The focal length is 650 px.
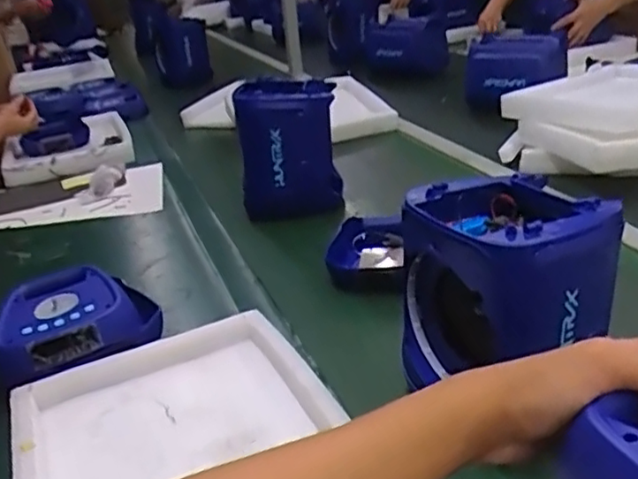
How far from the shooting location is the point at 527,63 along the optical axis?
63.00 inches

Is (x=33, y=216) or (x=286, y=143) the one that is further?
(x=33, y=216)

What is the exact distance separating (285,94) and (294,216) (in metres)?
0.216

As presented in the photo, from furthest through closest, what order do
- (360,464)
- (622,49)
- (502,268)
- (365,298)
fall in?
(622,49) > (365,298) > (502,268) > (360,464)

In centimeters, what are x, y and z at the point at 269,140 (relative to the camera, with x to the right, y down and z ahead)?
(-8.2, -16.4, 108.2)

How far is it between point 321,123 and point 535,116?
18.98 inches

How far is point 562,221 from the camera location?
1.830 feet

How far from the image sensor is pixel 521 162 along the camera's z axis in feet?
4.252

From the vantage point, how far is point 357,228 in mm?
1017

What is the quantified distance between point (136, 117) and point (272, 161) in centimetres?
100.8

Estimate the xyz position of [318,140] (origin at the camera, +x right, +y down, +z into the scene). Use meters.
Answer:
(-0.001, -0.176, 1.149)

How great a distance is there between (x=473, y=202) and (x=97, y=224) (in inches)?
29.90

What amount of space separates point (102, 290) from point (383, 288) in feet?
1.234

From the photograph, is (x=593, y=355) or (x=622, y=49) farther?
(x=622, y=49)

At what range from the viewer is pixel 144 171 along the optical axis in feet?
4.719

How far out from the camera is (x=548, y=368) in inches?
13.95

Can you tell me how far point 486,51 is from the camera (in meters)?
1.655

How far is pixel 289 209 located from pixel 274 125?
0.144 m

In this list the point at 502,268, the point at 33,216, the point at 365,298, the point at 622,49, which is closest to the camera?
the point at 502,268

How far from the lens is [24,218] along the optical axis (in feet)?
4.052

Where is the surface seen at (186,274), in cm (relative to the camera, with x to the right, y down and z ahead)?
(-20.4, 5.4, 100.2)

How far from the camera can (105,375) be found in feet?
2.364

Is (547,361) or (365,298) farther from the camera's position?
(365,298)
